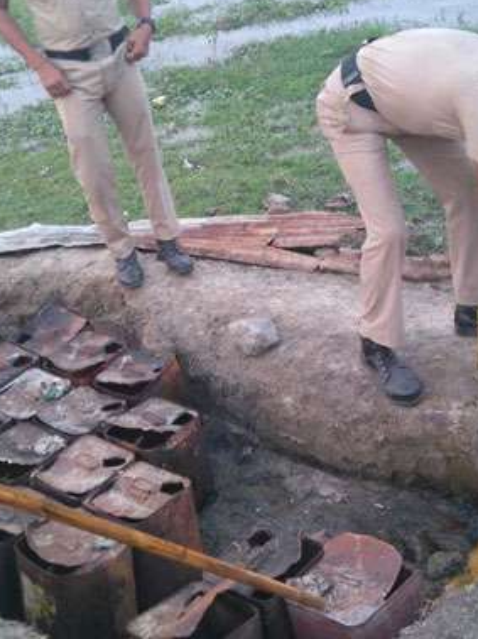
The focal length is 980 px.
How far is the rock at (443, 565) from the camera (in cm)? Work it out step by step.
Edge pixels: (425, 564), (463, 564)
Actual size ≈ 16.4 cm
Size in pixels = 463 - 425 = 38 px
Distance = focal length * actual size / size in pixels = 980 * 16.4 / 38 = 422.9 cm
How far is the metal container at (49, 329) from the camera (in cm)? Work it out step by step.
Edge pixels: (26, 348), (72, 311)
Actual size ≈ 32.9 cm
Size in pixels = sqrt((72 - 26)^2 + (348 - 311)^2) = 59 px
Distance = focal length * actual size / size in pixels = 980 * 32.9 / 59 = 546.5 cm
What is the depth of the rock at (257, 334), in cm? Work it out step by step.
Edge pixels: (228, 335), (280, 335)
Actual size ≈ 27.1 cm
Size in pixels = 280 - 228 = 52 px
Distance = focal length * actual size / size in pixels = 980 * 27.1 / 52 = 510.7 cm
